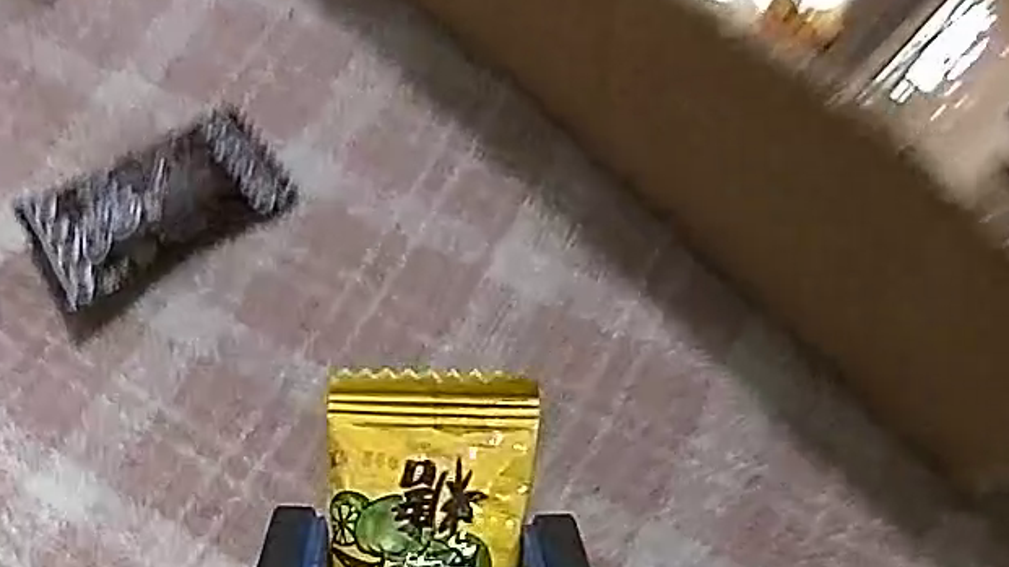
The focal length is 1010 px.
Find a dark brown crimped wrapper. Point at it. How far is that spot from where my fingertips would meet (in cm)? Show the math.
Where the fingertips would meet: pixel (416, 563), depth ≈ 12.9 cm
Dark brown crimped wrapper: pixel (145, 213), depth ≈ 18.7 cm
Ahead = object depth - fingertip depth = 18.7 - 12.9 = 5.8 cm
Right of the fingertips ≈ -5.1 cm
Down from the fingertips ≈ -5.0 cm
Straight-line distance = √(ahead² + right² + down²) = √(5.8² + (-5.1)² + (-5.0)²) = 9.2 cm
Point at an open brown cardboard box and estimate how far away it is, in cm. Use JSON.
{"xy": [730, 41], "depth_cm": 13.4}
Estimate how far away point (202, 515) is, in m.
0.17
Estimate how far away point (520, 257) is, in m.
0.19
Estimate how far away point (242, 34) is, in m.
0.22
